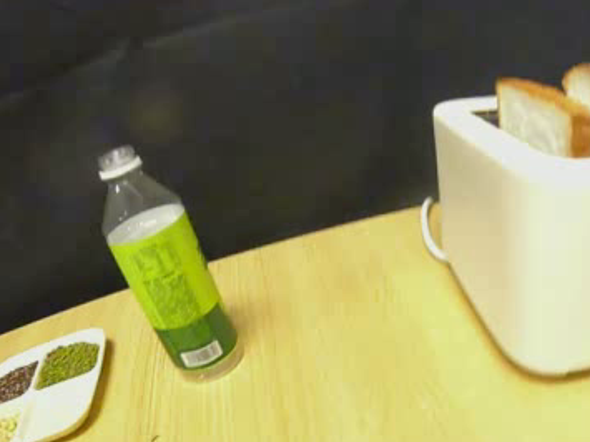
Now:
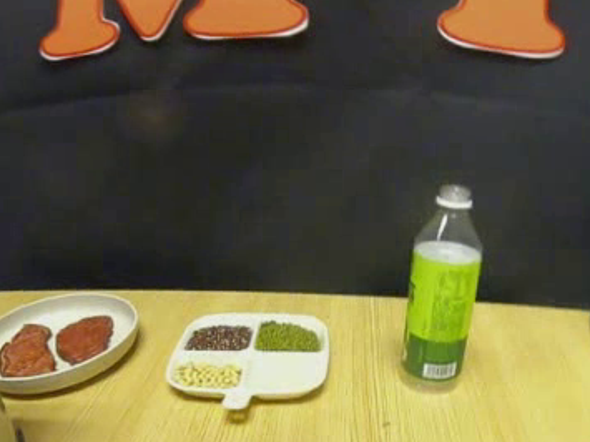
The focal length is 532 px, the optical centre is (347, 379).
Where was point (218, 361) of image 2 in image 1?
[7, 413]
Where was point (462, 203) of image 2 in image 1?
[127, 166]
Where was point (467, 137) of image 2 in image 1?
[199, 68]
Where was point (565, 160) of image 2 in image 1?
[317, 54]
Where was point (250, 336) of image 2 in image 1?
[35, 373]
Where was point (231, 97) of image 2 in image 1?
out of view
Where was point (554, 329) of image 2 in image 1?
[375, 243]
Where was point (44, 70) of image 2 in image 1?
out of view
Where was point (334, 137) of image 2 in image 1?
[55, 130]
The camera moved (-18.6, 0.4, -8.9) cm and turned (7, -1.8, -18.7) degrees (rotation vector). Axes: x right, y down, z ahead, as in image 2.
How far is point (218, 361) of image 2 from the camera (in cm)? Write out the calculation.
In image 1: (7, 413)
Lens distortion: too large to triangulate
Estimated depth ≈ 53.7 cm
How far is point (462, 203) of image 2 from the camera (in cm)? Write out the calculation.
In image 1: (127, 166)
Lens distortion: too large to triangulate
Estimated depth ≈ 42.7 cm
